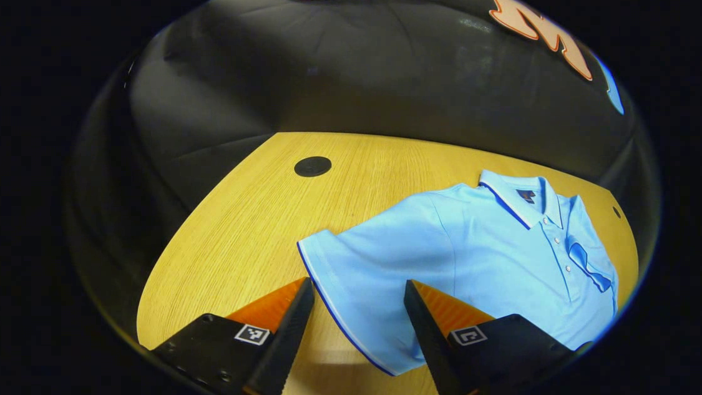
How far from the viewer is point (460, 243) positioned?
6.13 inches

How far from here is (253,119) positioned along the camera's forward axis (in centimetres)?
32.4

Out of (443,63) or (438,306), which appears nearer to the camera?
(438,306)

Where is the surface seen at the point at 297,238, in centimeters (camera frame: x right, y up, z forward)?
(-4.8, -4.1, 17.1)

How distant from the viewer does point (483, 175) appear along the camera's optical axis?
0.760 feet

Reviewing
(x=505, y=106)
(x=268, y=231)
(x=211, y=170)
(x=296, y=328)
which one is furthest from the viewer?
(x=211, y=170)

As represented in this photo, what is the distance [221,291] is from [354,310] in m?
0.11

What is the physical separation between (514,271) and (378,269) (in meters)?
0.13

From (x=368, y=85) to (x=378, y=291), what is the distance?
31.2cm

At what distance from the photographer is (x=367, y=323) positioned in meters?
0.11

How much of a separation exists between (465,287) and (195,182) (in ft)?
1.89

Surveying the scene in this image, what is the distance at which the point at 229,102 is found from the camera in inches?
11.36

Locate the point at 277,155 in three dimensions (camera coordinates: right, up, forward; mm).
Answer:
(-114, 76, 291)

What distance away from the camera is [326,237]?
0.524 feet

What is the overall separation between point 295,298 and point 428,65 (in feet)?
1.18

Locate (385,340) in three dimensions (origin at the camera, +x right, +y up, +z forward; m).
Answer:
(0.021, -0.105, 0.096)

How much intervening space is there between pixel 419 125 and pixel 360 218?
0.740 ft

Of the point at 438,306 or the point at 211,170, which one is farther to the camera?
the point at 211,170

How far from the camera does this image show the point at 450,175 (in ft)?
0.79

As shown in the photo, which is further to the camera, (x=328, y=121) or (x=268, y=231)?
(x=328, y=121)

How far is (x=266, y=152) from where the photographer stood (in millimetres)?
301

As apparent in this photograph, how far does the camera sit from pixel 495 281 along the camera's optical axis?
4.69 inches

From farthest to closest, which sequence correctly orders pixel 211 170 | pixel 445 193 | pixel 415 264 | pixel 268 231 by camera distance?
1. pixel 211 170
2. pixel 445 193
3. pixel 268 231
4. pixel 415 264
